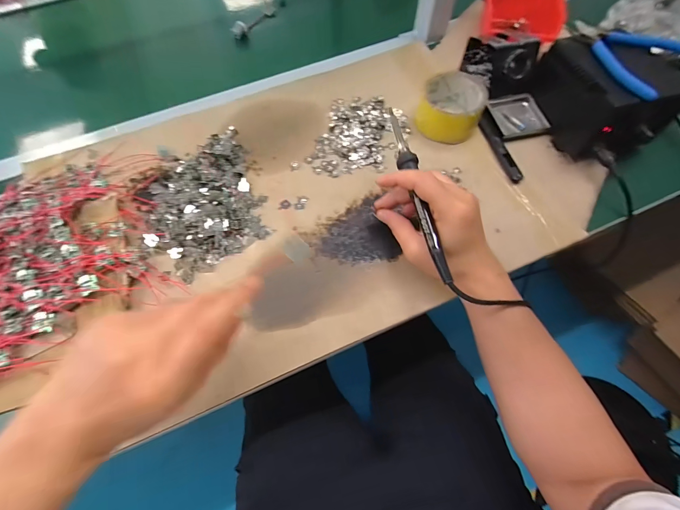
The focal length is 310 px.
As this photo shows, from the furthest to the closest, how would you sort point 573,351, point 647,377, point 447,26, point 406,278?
point 573,351 → point 647,377 → point 447,26 → point 406,278

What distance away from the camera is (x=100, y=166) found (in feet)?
1.42

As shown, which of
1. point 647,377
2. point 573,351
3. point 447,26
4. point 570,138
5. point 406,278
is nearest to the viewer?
point 406,278

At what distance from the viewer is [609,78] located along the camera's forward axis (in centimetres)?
36.5

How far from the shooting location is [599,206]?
1.359 ft

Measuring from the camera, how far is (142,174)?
1.410ft

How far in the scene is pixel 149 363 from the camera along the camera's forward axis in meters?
0.19

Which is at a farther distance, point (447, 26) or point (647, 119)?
point (447, 26)

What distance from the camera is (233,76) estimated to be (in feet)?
2.11

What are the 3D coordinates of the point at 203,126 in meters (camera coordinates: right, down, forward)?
(-0.198, -0.187, 0.451)

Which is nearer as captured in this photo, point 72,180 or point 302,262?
point 302,262

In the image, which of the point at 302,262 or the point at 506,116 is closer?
the point at 302,262

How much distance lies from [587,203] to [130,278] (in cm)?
55.8

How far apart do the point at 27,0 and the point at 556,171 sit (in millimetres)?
1005

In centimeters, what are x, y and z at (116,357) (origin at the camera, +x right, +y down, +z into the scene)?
(-13.2, 6.0, 18.4)

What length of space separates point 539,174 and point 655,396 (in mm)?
1067

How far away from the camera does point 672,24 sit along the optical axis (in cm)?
49.7

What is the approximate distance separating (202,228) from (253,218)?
6.1 cm

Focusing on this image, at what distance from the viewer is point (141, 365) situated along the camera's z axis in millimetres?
187

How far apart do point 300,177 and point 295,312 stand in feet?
0.61

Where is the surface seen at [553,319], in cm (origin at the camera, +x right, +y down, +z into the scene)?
(82.1, 24.9, 119.4)

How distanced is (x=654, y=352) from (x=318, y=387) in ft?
3.37

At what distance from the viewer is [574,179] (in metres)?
0.41
